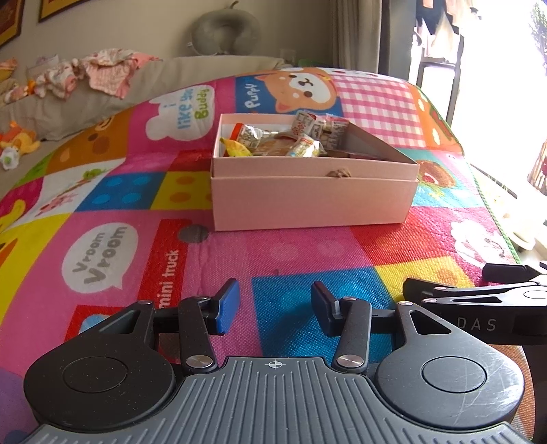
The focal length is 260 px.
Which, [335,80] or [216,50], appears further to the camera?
[216,50]

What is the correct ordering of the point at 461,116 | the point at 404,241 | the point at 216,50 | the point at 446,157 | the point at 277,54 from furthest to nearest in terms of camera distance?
the point at 461,116 > the point at 277,54 > the point at 216,50 > the point at 446,157 > the point at 404,241

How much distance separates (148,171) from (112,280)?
0.198 m

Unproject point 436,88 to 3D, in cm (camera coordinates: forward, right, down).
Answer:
(222.8, 190.5, -161.7)

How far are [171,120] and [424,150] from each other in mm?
502

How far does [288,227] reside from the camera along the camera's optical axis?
0.231 metres

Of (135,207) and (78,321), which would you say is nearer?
(78,321)

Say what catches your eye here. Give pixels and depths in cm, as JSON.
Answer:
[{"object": "beige sofa", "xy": [68, 113], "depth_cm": 84.3}, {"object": "grey neck pillow", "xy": [225, 30], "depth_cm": 93.9}, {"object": "pink cardboard box", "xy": [307, 202], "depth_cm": 21.8}]

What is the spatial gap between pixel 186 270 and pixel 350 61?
965 mm

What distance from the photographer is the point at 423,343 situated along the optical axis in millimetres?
62

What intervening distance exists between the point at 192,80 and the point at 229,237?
978mm

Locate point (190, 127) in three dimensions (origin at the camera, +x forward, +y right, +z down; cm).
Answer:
(40.2, -14.4, -17.1)

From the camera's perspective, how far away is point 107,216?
0.733ft

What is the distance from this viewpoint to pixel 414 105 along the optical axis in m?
0.473

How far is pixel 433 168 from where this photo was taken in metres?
0.406

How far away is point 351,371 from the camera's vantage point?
0.188ft

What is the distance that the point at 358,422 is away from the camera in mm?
39

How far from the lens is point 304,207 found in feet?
0.724
